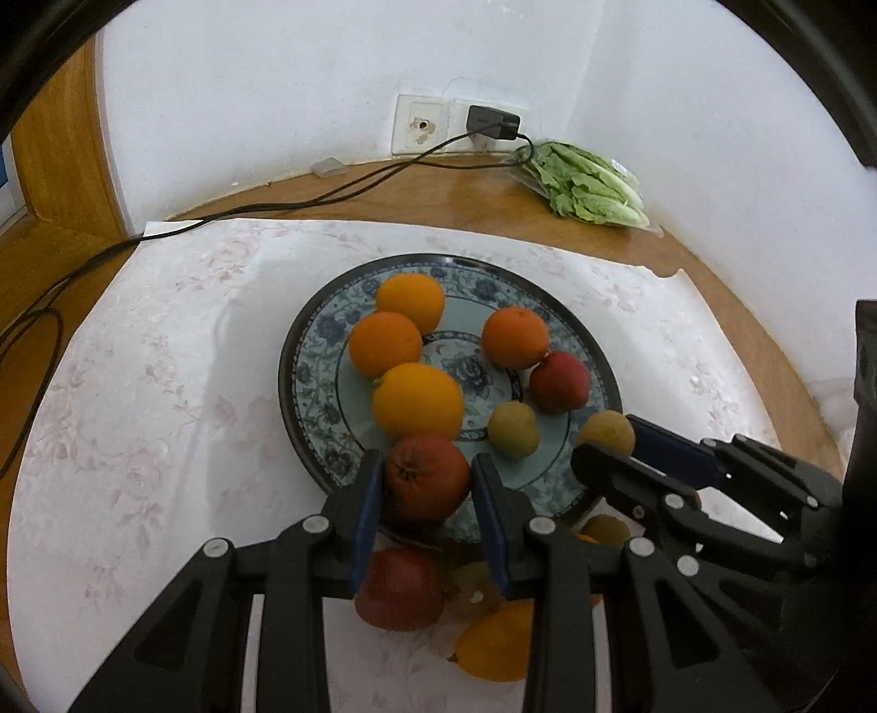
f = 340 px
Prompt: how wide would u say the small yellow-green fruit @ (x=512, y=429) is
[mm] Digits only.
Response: 23

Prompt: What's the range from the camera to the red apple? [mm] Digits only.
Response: 149

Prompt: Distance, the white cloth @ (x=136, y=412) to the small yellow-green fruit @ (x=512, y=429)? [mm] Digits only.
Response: 189

